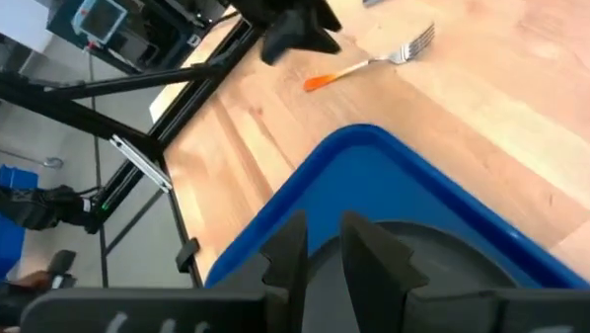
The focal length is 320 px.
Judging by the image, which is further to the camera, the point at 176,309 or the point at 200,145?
the point at 200,145

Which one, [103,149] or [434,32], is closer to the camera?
[434,32]

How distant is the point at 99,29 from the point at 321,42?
91.26 inches

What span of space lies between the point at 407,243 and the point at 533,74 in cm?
20.8

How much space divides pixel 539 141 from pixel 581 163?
0.117 ft

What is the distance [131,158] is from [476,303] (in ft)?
2.246

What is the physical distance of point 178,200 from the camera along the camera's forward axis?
0.607 meters

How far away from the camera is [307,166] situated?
42.3 centimetres

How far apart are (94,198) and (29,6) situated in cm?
433.6

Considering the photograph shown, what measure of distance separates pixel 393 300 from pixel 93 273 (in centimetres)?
300.5

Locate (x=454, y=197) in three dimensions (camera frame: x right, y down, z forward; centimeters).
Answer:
(15.3, 2.9, 30.9)

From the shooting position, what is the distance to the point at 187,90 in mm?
678

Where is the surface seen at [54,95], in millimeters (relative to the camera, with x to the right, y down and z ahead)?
(-402, -119, 526)

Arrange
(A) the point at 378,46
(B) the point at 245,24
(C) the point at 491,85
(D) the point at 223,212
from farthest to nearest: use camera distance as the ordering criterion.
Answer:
(B) the point at 245,24
(D) the point at 223,212
(A) the point at 378,46
(C) the point at 491,85

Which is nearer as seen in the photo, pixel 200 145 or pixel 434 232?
pixel 434 232

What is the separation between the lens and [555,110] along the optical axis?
29.7cm

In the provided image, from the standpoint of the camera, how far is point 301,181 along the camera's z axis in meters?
0.428

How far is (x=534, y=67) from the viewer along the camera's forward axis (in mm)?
320

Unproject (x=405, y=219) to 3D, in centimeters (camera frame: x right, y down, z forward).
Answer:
(10.8, 5.2, 31.3)

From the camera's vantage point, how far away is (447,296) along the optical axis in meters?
0.047

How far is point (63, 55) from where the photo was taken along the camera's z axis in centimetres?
419.5

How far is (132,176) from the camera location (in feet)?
2.333

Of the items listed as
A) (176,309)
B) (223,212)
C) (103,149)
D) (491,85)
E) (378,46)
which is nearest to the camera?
(176,309)
